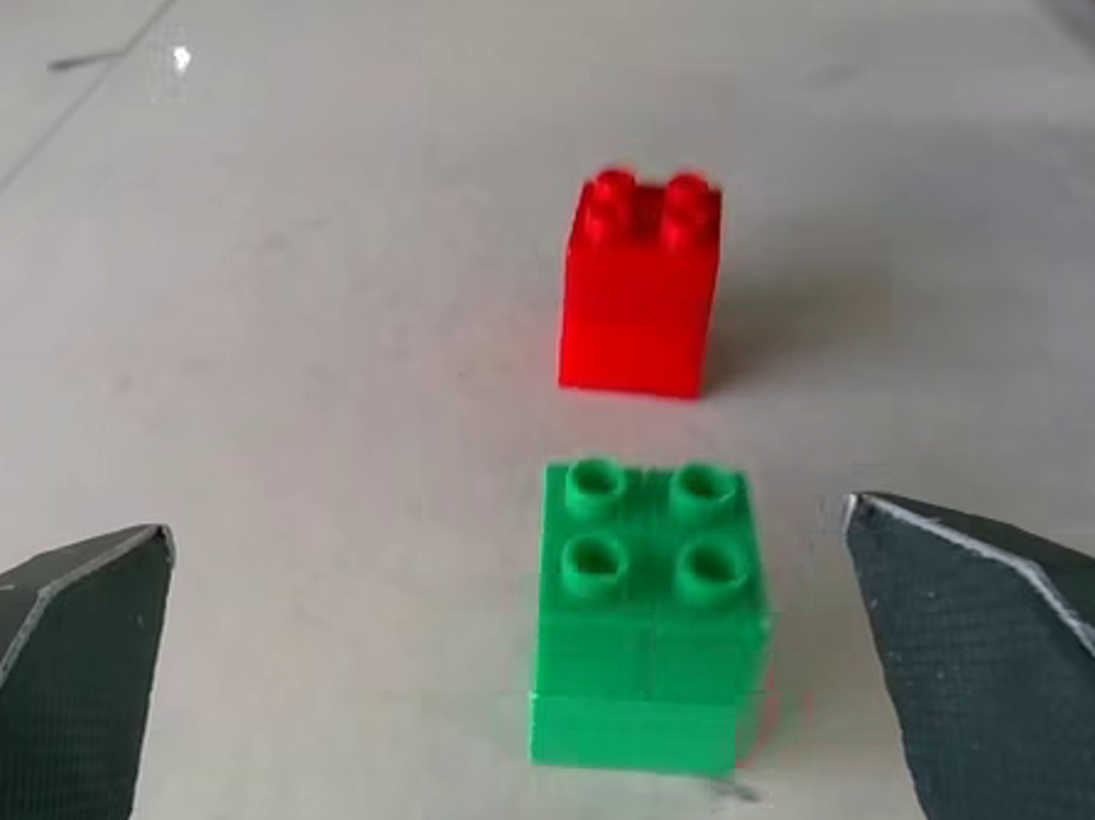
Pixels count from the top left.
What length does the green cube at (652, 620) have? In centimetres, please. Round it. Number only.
5
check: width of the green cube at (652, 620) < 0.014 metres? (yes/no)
No
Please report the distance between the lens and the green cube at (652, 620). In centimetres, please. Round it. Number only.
13
